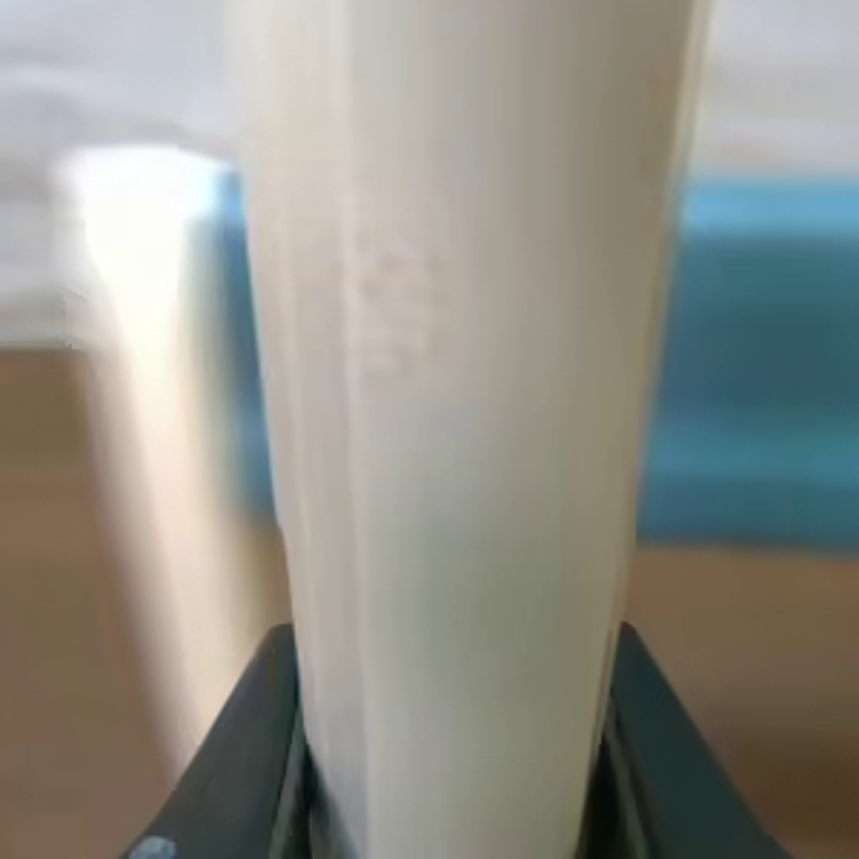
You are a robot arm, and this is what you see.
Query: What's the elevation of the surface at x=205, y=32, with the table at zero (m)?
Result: Around 0.20 metres.
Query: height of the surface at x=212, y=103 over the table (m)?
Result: Around 0.17 metres.
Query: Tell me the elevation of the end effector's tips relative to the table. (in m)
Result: Around 0.28 metres.
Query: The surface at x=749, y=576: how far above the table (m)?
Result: Around 0.00 metres.
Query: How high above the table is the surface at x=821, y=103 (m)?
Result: Around 0.16 metres.
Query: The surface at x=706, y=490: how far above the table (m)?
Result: Around 0.23 metres.
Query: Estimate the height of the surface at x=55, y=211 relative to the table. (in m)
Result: Around 0.11 metres.
